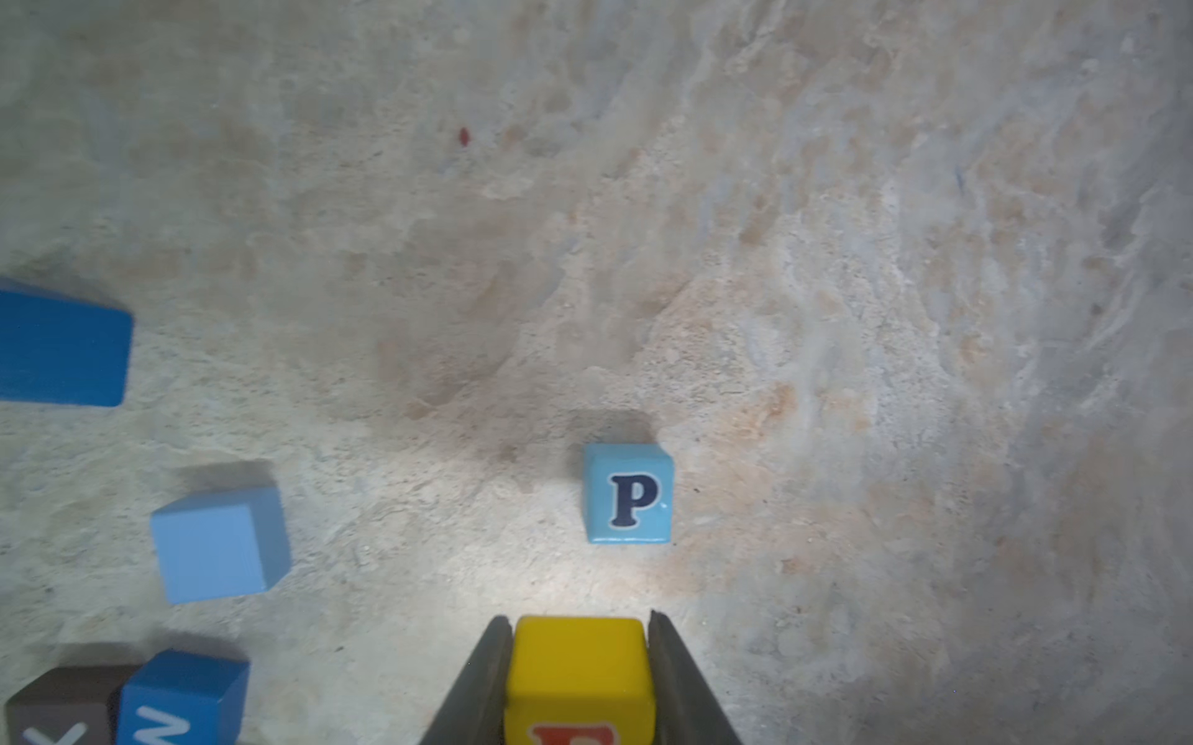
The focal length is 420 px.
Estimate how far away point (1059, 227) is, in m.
0.155
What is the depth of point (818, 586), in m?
0.167
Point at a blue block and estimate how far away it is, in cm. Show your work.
Location: (627, 472)
Opposite edges: (585, 493), (672, 493)
Size in the image = 672 - 585 = 87 px
Physical size ≈ 2.9 cm
Distance = focal length · physical size / size in the image = 420 · 2.9 / 87 = 14.0 cm
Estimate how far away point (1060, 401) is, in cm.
16.5
